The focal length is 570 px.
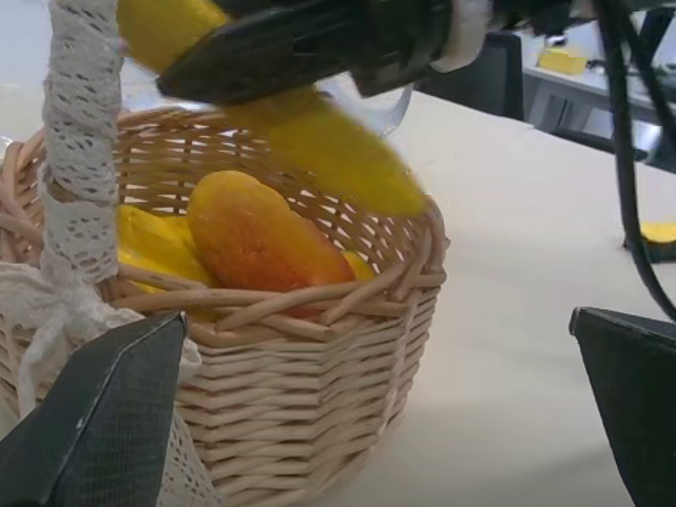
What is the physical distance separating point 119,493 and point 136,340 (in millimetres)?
21

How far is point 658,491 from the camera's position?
0.249 ft

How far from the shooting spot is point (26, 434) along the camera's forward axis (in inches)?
2.33

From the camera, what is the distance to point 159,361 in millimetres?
87

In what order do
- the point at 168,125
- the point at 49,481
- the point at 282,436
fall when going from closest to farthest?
the point at 49,481 → the point at 282,436 → the point at 168,125

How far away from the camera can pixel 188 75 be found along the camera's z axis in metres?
0.167

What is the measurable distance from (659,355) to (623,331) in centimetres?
1.1

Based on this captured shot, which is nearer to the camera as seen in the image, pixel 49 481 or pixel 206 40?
pixel 49 481

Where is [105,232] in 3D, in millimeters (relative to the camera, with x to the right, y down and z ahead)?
(-59, -5, 142)

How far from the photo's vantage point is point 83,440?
0.194 ft

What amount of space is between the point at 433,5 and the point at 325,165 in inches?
3.02

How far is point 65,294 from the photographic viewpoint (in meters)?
0.143

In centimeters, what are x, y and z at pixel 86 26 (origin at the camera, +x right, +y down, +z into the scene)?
(-5.4, -4.9, 12.2)

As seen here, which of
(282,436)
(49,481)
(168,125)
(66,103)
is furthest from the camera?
(168,125)

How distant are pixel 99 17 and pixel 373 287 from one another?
0.336 ft

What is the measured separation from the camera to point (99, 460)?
0.062m

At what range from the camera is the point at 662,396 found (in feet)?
0.246

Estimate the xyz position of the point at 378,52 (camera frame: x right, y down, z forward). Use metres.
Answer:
(0.012, -0.060, 0.174)

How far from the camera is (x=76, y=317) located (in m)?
0.143

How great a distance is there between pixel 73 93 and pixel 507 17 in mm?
136

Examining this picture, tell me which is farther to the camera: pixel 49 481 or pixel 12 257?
pixel 12 257

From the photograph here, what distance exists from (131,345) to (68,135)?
74 millimetres

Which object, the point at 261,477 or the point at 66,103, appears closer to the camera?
the point at 66,103
